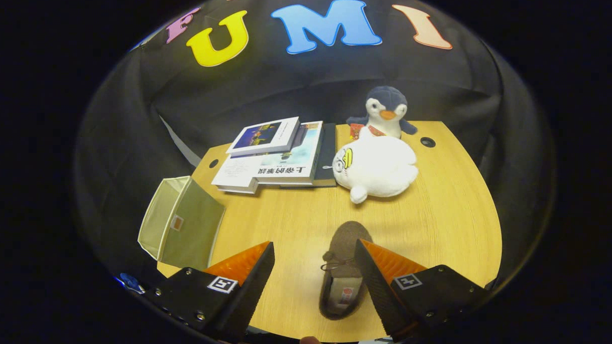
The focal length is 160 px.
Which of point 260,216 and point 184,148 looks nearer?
point 260,216

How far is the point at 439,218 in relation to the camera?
275 mm

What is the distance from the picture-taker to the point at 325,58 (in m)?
0.45

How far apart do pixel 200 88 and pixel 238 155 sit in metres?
0.52

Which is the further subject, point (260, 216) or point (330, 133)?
point (330, 133)

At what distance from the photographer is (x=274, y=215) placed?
1.359 feet

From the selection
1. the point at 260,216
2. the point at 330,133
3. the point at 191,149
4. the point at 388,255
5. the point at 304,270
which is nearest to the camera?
the point at 388,255

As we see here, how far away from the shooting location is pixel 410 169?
0.937ft

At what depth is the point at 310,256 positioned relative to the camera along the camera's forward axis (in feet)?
1.02

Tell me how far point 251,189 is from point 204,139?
0.70 m

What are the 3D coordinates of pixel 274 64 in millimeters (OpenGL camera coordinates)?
(-129, 482, -503)

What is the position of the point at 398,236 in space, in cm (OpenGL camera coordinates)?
(19.6, -15.6, -28.7)

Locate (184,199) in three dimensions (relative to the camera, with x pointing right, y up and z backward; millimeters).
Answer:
(-305, -74, -323)

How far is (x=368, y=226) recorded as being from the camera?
0.33 meters

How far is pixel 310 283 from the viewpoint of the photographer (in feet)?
0.87

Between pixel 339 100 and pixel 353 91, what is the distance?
0.07 metres

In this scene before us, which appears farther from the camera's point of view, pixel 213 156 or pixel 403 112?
pixel 213 156

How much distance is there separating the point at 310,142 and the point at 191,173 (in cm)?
104.0

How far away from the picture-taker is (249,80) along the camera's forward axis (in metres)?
0.57

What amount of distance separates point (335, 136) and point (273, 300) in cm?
55.4

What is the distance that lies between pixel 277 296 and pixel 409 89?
0.83m

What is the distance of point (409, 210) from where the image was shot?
31.7 centimetres

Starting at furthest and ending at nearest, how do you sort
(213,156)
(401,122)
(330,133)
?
(213,156)
(330,133)
(401,122)
